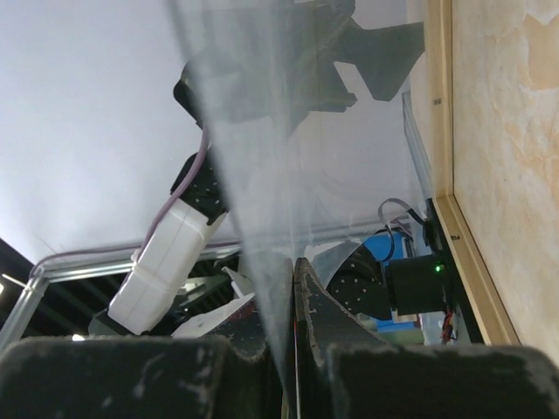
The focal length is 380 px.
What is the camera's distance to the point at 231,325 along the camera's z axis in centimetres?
8.4

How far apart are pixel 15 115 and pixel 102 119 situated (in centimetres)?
14.2

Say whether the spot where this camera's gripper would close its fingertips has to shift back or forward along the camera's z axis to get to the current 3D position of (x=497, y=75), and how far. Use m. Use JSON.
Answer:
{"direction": "forward", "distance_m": 0.043}

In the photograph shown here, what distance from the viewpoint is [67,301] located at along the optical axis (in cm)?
247.5

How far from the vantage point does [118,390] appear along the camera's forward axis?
32mm

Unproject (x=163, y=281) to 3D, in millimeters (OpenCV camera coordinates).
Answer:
(-134, 84, 449)

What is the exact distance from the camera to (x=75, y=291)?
254.0 centimetres

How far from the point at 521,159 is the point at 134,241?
0.86 m

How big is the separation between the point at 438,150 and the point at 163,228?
298 millimetres

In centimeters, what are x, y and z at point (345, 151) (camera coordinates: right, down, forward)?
(11.7, -10.2, 66.0)

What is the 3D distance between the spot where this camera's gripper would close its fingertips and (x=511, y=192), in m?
0.13

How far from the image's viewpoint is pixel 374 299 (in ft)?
1.26

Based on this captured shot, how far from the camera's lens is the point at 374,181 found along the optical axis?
70.6 cm

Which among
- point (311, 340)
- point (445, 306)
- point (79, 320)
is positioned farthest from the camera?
point (79, 320)

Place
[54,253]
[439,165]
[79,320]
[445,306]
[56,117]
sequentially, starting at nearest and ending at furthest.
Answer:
1. [439,165]
2. [445,306]
3. [56,117]
4. [54,253]
5. [79,320]

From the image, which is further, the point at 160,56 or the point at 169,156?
the point at 169,156

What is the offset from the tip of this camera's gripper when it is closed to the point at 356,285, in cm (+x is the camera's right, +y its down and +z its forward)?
(7.4, 5.8, 23.8)

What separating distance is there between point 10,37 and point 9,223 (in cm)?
47.9

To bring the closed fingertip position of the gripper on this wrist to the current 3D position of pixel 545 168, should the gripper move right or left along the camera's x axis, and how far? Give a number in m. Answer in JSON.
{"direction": "right", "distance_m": 0.108}

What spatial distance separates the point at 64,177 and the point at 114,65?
291 mm

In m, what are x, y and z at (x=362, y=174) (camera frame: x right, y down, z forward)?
(0.156, -0.066, 0.695)

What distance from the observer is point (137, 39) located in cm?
53.7

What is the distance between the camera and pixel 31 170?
74.0 cm

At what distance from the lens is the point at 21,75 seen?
0.59 m

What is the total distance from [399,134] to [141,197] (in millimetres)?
518

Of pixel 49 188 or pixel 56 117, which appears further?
pixel 49 188

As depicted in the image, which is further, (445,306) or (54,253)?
(54,253)
